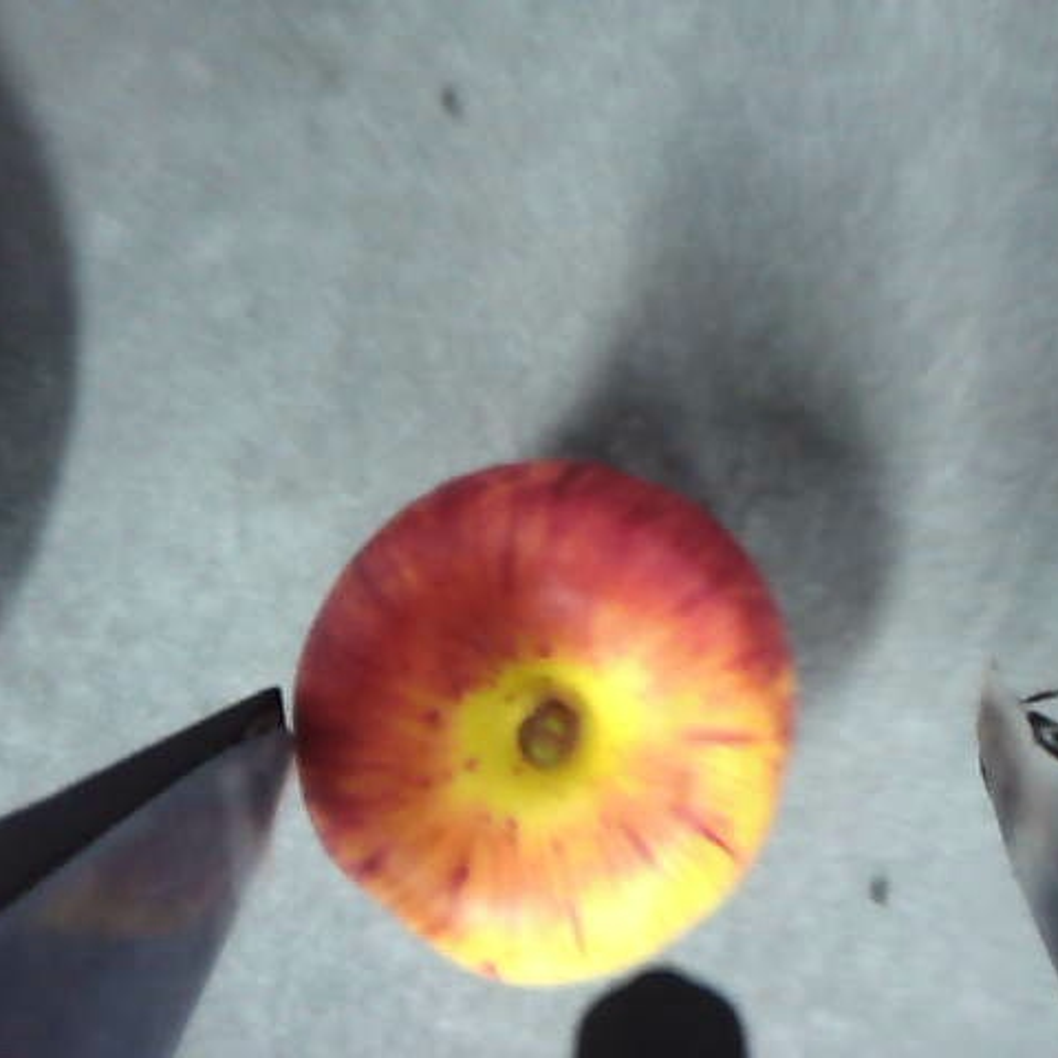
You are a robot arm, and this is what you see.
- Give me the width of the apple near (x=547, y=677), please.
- approximately 0.065 metres
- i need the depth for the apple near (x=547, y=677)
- approximately 0.126 metres
